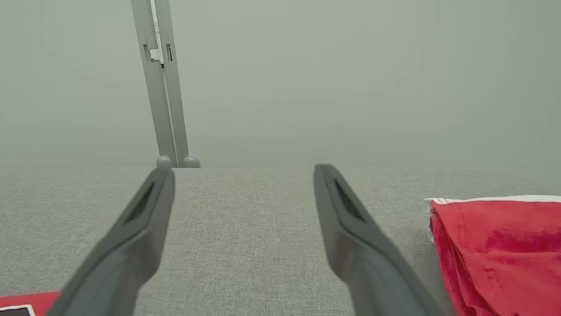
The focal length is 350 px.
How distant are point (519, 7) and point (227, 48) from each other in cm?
55.3

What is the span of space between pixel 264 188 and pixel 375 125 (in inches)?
16.72

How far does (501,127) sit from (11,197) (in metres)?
0.904

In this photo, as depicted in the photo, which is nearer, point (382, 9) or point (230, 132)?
point (382, 9)

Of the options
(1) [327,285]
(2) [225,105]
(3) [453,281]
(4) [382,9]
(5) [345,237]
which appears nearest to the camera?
(5) [345,237]

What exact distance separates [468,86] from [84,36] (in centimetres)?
81.6

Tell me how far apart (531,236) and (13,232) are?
491mm

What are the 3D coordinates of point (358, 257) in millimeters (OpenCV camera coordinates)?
(17, 22, 81)

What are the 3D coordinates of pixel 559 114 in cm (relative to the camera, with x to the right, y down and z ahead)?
(56.6, -9.0, 78.3)

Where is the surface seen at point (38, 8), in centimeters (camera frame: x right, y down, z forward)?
(-52.3, -32.5, 68.1)

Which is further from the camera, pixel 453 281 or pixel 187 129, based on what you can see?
pixel 187 129

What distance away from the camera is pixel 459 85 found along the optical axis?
757mm

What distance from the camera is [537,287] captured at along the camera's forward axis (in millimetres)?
260

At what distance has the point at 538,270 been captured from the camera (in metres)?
0.274

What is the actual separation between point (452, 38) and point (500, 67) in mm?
115

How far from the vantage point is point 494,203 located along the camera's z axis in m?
0.323

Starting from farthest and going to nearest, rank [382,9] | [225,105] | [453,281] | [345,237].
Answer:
1. [225,105]
2. [382,9]
3. [453,281]
4. [345,237]

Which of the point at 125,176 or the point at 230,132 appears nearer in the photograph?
the point at 125,176

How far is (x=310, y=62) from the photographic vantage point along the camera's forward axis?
0.735 metres

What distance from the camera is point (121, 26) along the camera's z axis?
0.703m

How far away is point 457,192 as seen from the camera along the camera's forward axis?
1.498 feet

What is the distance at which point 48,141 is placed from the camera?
2.687 feet

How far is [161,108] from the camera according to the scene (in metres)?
0.786
